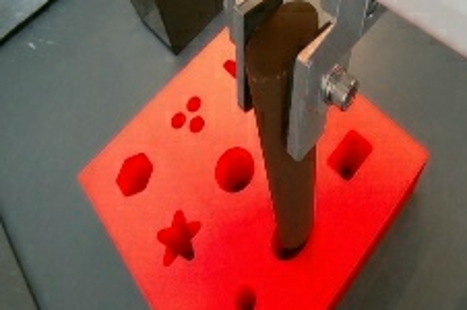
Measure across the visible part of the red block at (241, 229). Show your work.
Physical span ≈ 23.9 cm
Edges: (113, 138), (339, 298)
Apparent span = √((339 − 113)² + (298 − 138)²) = 277 px
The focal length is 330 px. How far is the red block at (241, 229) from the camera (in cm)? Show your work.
Distance from the camera = focal length × physical span ÷ apparent span = 330 × 23.9 ÷ 277 = 28.5 cm
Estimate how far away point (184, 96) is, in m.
0.33
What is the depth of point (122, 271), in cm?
32.0
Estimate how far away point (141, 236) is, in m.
0.28
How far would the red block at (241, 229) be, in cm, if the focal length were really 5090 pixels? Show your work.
Distance from the camera = focal length × physical span ÷ apparent span = 5090 × 23.9 ÷ 277 = 439.2 cm
